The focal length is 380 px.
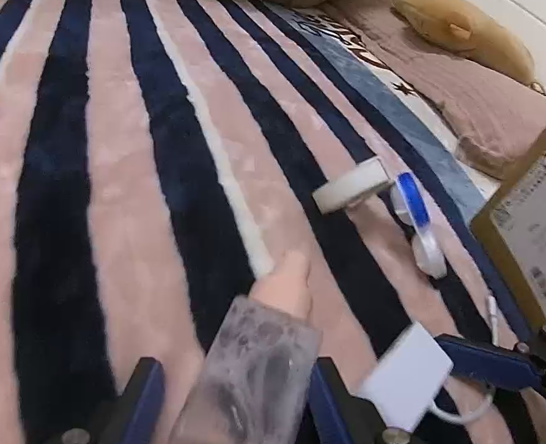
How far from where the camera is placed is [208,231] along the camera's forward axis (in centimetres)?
16.3

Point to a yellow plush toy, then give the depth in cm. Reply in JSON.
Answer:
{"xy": [464, 29], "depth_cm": 43.0}

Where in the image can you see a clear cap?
(260,368)

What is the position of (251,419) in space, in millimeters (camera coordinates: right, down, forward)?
(-5, 56, 95)

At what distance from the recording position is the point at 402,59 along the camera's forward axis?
0.49m

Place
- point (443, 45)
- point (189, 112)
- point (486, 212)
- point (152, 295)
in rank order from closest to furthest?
point (152, 295) → point (189, 112) → point (486, 212) → point (443, 45)

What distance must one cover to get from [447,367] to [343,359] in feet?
0.16

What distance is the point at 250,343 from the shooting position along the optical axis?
110mm

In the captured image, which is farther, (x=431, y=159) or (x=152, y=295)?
(x=431, y=159)

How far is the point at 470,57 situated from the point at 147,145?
0.51 metres

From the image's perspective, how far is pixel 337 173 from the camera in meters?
0.24

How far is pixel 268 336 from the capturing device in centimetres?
11.3

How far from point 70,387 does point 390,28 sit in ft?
2.05

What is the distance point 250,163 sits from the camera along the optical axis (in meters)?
0.21

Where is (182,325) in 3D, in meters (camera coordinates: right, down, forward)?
(-0.032, 0.036, 0.127)

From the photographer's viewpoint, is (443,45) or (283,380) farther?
(443,45)

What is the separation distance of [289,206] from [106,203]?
0.302 ft

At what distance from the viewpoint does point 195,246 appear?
0.507ft

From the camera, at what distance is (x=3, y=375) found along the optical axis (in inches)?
3.40
